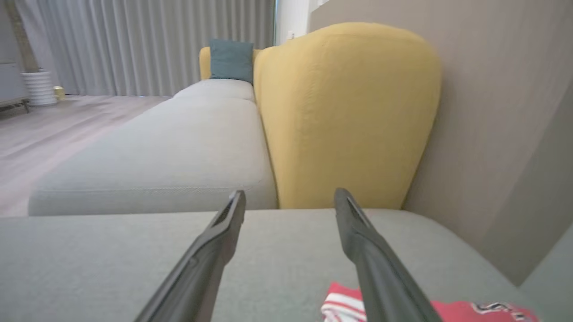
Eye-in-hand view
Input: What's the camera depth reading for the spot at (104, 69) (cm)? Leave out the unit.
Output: 299.4
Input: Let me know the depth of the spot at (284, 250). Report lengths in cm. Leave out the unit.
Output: 29.3
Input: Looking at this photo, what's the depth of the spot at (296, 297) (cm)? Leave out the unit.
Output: 23.3
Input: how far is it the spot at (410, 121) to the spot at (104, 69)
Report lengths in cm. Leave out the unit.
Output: 404.5
